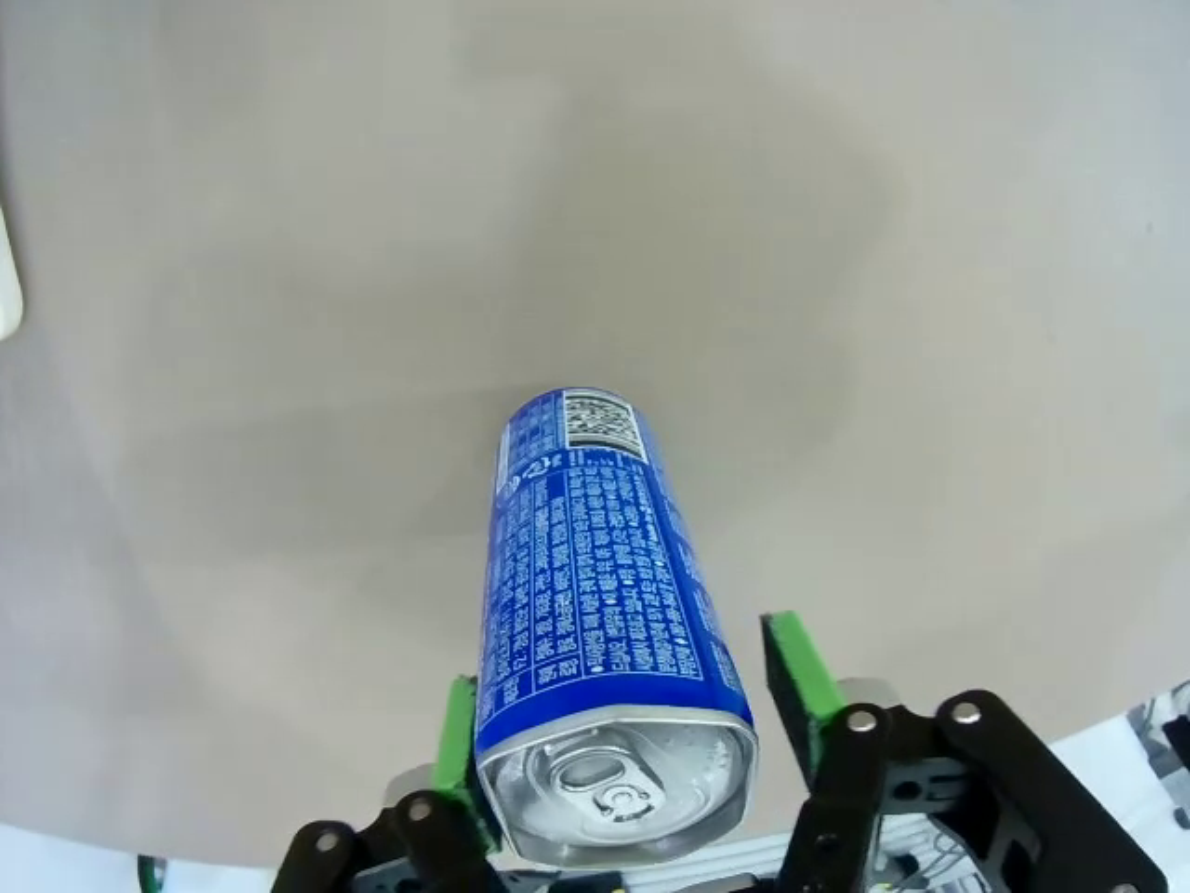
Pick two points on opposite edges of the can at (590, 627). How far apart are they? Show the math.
Real size: about 4.6 cm
Opposite edges: (482, 627), (718, 627)
Size in the image = 718 - 482 = 236 px
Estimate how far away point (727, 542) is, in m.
0.25
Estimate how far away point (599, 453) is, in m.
0.17
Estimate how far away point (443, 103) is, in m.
0.17
